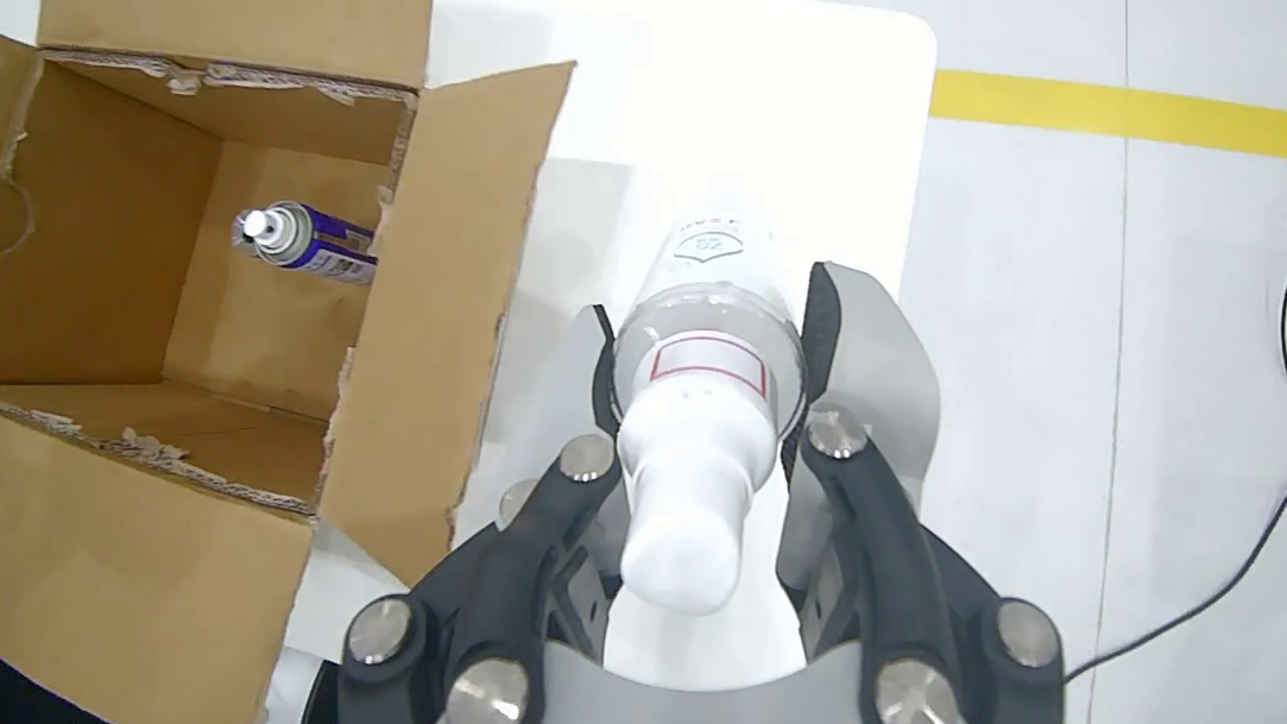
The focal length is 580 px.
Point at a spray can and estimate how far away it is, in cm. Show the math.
Position in the image: (289, 234)
Edges: (298, 270), (314, 208)
Size in the image = sqrt((314 - 298)**2 + (270 - 208)**2) = 64 px
True size ~ 4.3 cm
Distance = focal length * true size / size in the image = 580 * 4.3 / 64 = 39.0 cm
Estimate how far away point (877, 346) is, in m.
0.101
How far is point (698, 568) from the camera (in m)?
0.078
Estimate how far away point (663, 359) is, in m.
0.099
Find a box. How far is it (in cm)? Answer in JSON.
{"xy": [183, 401], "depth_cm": 42.2}
